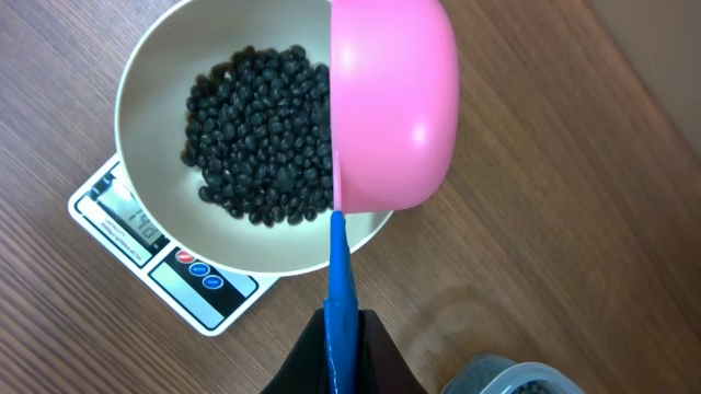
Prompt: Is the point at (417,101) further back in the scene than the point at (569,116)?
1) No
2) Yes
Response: 1)

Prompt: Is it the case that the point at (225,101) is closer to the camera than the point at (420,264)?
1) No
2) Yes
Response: 2)

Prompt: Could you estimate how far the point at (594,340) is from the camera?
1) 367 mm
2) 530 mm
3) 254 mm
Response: 1)

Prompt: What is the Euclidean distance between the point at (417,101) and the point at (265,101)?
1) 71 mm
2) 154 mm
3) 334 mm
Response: 2)

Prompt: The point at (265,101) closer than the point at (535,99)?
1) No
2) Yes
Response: 2)

